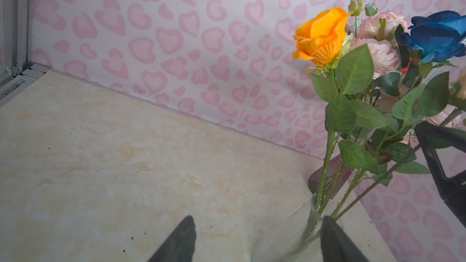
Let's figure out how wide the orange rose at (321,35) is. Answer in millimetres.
Maybe 54mm.

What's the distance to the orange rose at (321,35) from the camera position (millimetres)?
Approximately 222mm.

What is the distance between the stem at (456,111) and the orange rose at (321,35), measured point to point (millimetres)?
Straight line: 206mm.

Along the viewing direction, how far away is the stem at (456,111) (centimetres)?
25.9cm or so.

